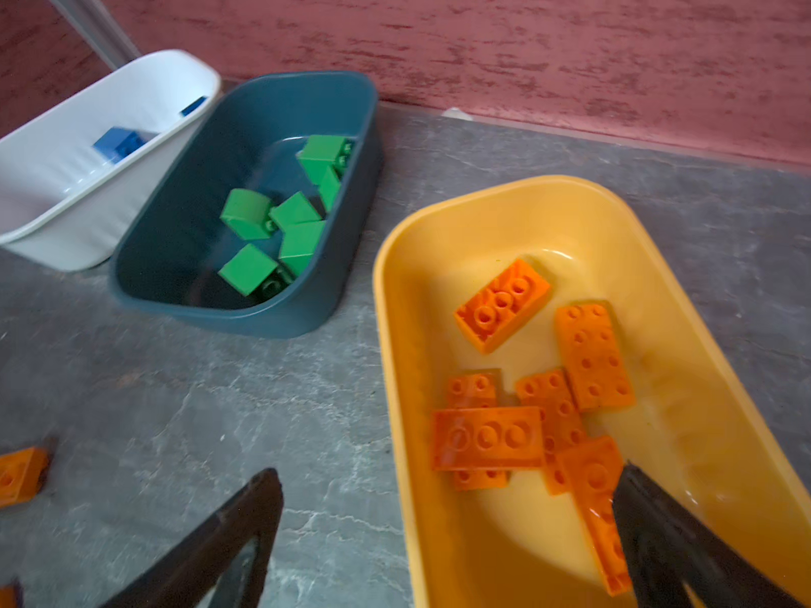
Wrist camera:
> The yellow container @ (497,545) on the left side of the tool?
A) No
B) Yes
A
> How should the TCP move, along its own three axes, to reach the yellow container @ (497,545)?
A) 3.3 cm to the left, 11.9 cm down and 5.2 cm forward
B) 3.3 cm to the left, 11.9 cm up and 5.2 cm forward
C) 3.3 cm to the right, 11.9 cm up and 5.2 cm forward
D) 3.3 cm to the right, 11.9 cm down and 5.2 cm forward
D
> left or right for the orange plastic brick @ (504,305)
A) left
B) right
B
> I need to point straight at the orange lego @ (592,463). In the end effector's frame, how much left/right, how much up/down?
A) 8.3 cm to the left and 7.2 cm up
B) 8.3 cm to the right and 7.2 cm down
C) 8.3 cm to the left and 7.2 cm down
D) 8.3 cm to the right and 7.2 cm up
B
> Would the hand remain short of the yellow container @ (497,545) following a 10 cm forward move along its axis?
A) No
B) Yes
A
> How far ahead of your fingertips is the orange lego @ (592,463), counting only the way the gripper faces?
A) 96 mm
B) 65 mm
B
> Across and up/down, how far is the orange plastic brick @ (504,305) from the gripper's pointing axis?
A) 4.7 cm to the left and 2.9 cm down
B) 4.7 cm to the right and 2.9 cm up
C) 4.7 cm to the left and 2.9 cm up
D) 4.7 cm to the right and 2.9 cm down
D
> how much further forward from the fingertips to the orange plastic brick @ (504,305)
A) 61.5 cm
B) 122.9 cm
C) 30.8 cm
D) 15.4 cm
D
